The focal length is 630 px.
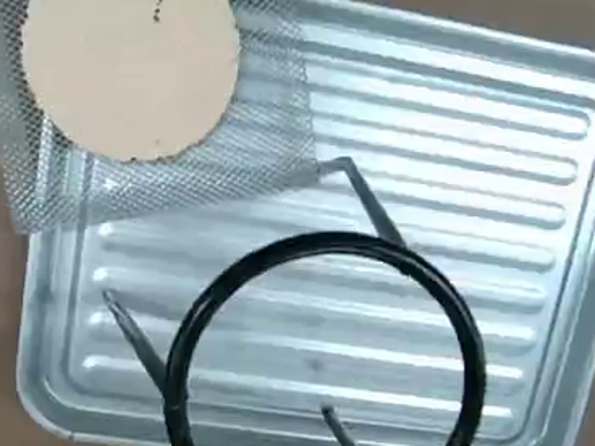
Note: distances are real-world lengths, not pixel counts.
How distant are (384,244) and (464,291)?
0.154 meters

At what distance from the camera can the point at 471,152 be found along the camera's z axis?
28.8 centimetres

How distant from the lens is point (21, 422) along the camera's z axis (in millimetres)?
264

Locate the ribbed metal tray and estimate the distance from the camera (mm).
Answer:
[552, 210], 298 mm

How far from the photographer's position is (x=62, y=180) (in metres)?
0.252

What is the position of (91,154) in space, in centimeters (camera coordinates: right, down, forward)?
(-8.5, -2.8, 25.4)

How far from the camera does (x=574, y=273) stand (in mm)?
303

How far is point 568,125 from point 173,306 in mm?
192

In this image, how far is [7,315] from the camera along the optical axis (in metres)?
0.259

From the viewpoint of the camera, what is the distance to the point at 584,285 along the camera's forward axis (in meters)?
0.302

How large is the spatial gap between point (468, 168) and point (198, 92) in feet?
0.404

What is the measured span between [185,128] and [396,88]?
9.2 cm

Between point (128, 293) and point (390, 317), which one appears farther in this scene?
point (390, 317)

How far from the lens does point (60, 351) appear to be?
26.1 centimetres

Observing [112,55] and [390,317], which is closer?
[112,55]

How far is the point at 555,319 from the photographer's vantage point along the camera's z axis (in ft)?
0.999

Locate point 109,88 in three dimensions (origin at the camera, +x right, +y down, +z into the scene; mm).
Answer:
(-75, -53, 247)

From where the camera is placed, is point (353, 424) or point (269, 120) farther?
point (353, 424)

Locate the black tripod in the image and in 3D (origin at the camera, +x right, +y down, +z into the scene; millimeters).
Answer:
(325, 241), at (6, 5, 151)
